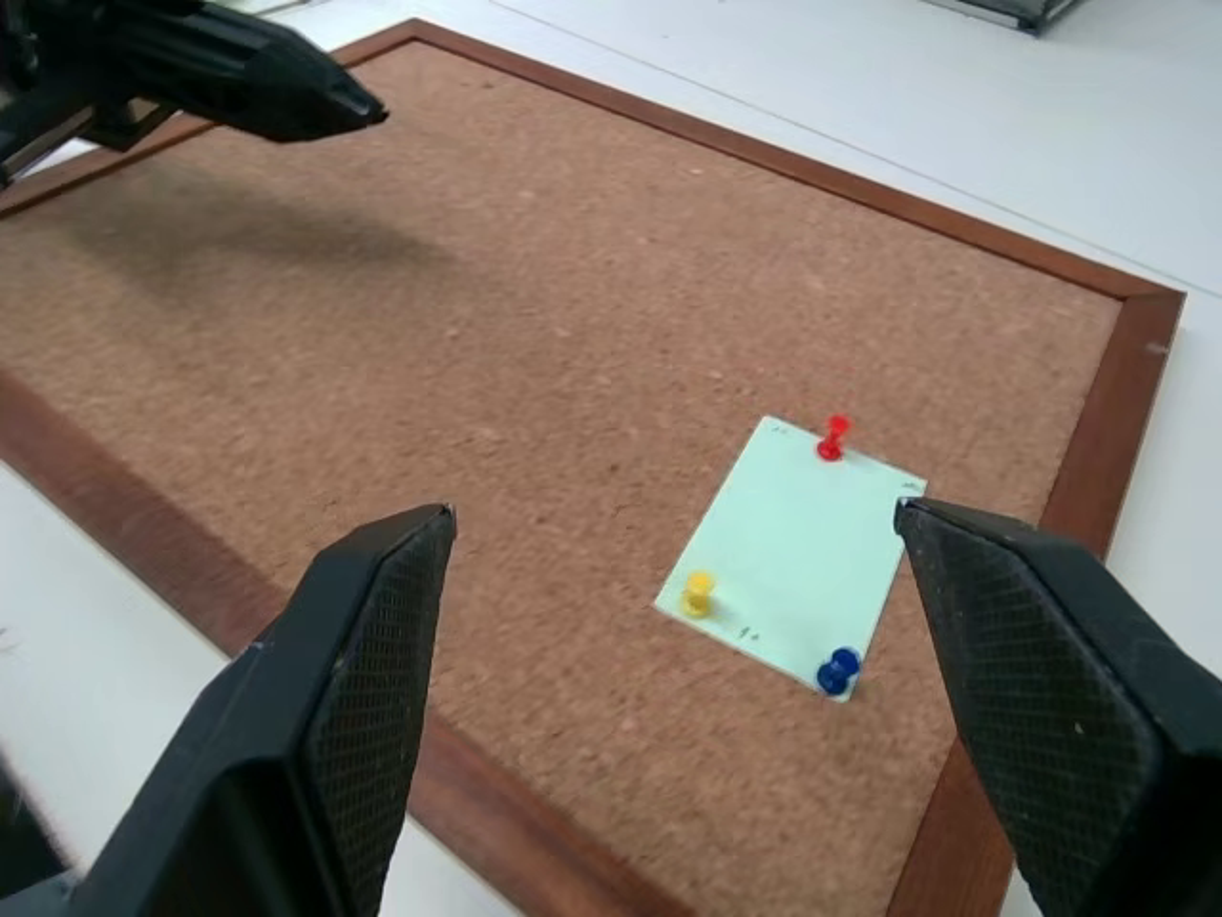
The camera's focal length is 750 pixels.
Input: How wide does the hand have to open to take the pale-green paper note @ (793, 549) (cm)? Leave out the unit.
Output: 5.1
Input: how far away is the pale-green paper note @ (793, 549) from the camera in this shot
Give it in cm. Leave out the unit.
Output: 20.0
